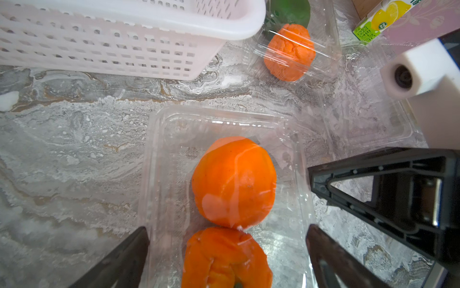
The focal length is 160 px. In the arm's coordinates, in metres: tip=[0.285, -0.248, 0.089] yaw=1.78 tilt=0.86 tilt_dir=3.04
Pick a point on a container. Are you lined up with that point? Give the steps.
Container: pixel (184, 128)
Where the gripper would land if lowered vertically: (214, 225)
Offset right in the image: about -0.027 m
Offset up in the image: about 0.092 m
Image right, in the arm's axes = (cos(yaw), sin(yaw)) = (cos(1.78), sin(1.78)) = (-0.208, 0.978)
Image up, in the arm's axes = (-sin(yaw), cos(yaw)) = (-0.978, -0.208)
Move = offset right * image right + offset up * image up = -0.027 * (-0.208, 0.978) + 0.092 * (-0.978, -0.208) = (-0.084, -0.046) m
Goal = tip + move = (0.285, -0.248) + (-0.084, -0.046) = (0.201, -0.294) m
Distance to move = sqrt((-0.084)^2 + (-0.046)^2) = 0.096 m
Lined up (within 0.02 m)? 0.096 >= 0.02, so no
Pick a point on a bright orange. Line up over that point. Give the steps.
Bright orange: pixel (233, 179)
Where the gripper would land if lowered vertically: (214, 225)
Offset right in the image: about 0.009 m
Offset up in the image: about 0.031 m
Image right, in the arm's axes = (cos(yaw), sin(yaw)) = (cos(1.78), sin(1.78)) = (-0.208, 0.978)
Image up, in the arm's axes = (-sin(yaw), cos(yaw)) = (-0.978, -0.208)
Move = offset right * image right + offset up * image up = 0.009 * (-0.208, 0.978) + 0.031 * (-0.978, -0.208) = (-0.032, 0.002) m
Goal = tip + move = (0.285, -0.248) + (-0.032, 0.002) = (0.253, -0.246) m
Distance to move = sqrt((-0.032)^2 + 0.002^2) = 0.032 m
Already lined up (within 0.02 m)? 0.032 >= 0.02, so no
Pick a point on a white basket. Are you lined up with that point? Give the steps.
White basket: pixel (146, 38)
Where the gripper would land if lowered vertically: (214, 225)
Offset right in the image: about -0.063 m
Offset up in the image: about 0.122 m
Image right, in the arm's axes = (cos(yaw), sin(yaw)) = (cos(1.78), sin(1.78)) = (-0.208, 0.978)
Image up, in the arm's axes = (-sin(yaw), cos(yaw)) = (-0.978, -0.208)
Move = offset right * image right + offset up * image up = -0.063 * (-0.208, 0.978) + 0.122 * (-0.978, -0.208) = (-0.106, -0.087) m
Goal = tip + move = (0.285, -0.248) + (-0.106, -0.087) = (0.179, -0.335) m
Distance to move = sqrt((-0.106)^2 + (-0.087)^2) = 0.137 m
Lined up (within 0.02 m)? 0.137 >= 0.02, so no
